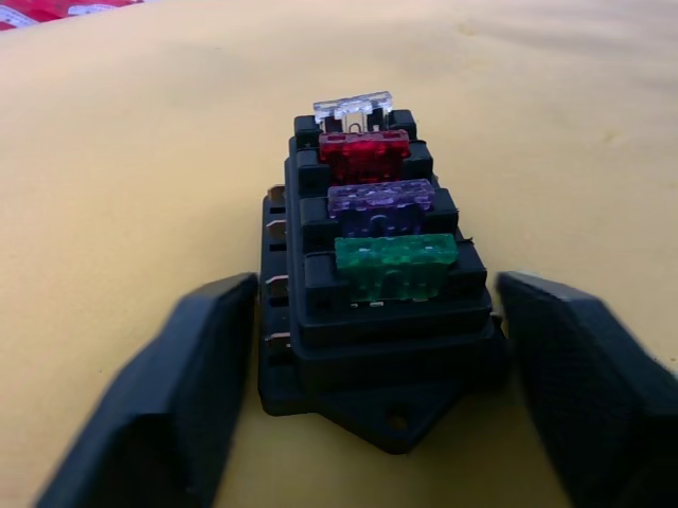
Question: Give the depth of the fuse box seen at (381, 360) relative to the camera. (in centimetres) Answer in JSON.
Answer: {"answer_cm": 7.5}

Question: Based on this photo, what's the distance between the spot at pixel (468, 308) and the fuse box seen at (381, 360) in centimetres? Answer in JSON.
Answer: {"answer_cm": 1.8}

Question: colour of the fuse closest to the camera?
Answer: green

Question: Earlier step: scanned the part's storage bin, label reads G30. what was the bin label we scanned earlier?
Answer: G30

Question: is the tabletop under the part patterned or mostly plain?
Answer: mostly plain

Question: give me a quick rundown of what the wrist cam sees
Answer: A black fuse box with a row of four coloured, see-through fuses sits on a yellowish surface. Two dark, blurry gripper fingers are on either side of it in the foreground. A bit of something red and white shows in the top left corner.

